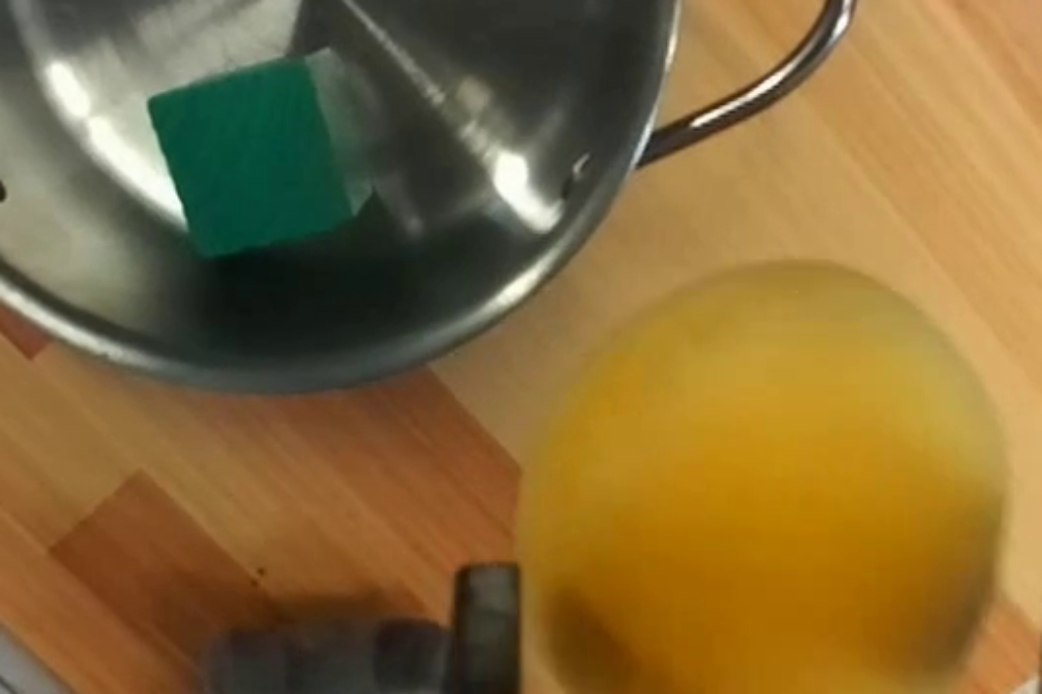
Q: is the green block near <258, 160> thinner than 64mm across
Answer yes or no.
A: yes
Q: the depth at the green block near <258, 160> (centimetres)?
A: 25.4
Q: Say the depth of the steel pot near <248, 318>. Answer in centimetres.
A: 25.4
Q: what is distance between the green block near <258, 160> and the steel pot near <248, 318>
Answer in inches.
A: 1.1
